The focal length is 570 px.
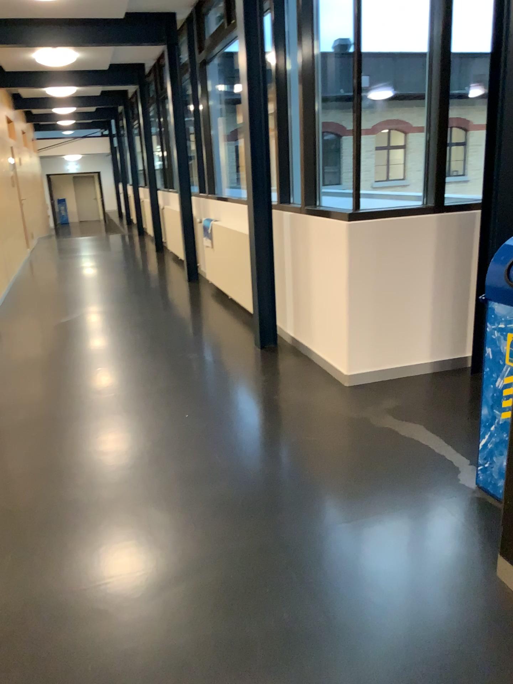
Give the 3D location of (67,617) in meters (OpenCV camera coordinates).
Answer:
(-0.63, 0.94, 1.88)

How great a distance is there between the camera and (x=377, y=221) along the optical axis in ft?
11.4

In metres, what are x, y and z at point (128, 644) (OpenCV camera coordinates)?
(-0.40, 0.96, 1.76)

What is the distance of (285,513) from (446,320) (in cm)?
203

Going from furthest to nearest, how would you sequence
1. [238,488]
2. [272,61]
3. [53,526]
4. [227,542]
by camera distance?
[272,61], [238,488], [53,526], [227,542]

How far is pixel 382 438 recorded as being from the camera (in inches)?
118

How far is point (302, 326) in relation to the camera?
4328 millimetres

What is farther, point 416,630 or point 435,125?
point 435,125

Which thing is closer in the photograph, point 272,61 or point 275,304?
point 272,61

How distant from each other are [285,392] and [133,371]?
3.96 ft

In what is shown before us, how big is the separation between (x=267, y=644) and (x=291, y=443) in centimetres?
133

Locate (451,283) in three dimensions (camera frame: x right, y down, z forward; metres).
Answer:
(1.30, -0.34, 3.76)

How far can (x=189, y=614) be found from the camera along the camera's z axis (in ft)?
6.12

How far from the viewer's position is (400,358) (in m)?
3.81

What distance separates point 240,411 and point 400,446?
100 cm

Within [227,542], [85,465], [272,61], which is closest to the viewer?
[227,542]

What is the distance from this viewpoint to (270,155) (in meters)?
4.18

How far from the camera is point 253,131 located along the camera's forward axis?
4.18m

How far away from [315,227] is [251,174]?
818mm

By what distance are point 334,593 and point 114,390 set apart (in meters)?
2.33

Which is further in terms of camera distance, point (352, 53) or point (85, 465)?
point (352, 53)

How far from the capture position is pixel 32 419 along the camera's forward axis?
348cm

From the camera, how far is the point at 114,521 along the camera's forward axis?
239 centimetres
